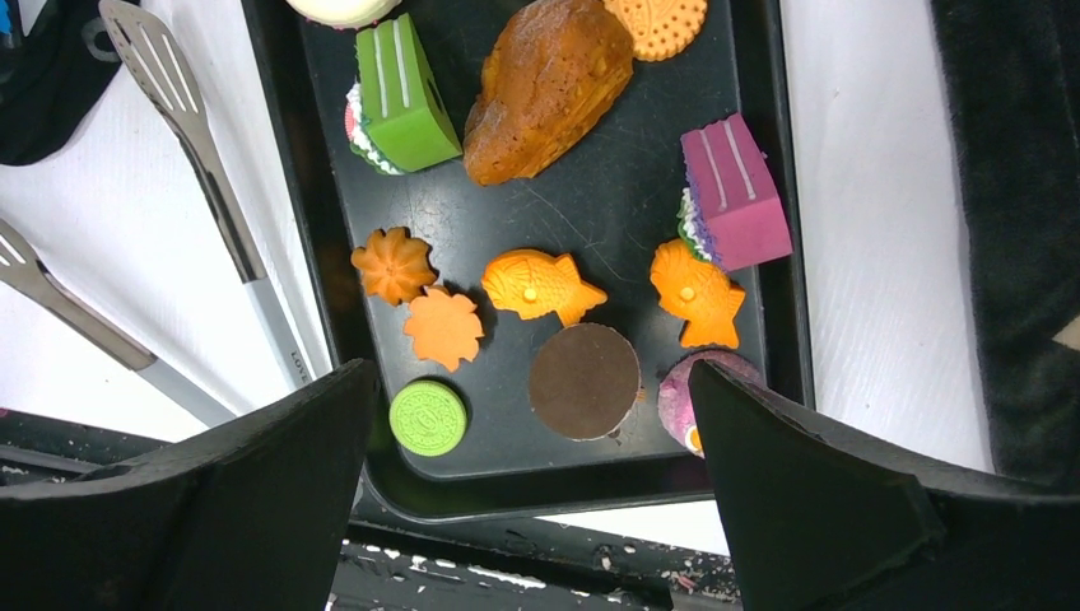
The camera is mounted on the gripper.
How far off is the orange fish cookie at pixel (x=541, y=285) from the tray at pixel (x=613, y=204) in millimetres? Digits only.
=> 56
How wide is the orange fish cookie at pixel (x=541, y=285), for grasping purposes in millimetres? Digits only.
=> 33
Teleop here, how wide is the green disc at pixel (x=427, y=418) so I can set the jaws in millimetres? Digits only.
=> 45
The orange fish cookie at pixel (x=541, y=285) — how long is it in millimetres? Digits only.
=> 64
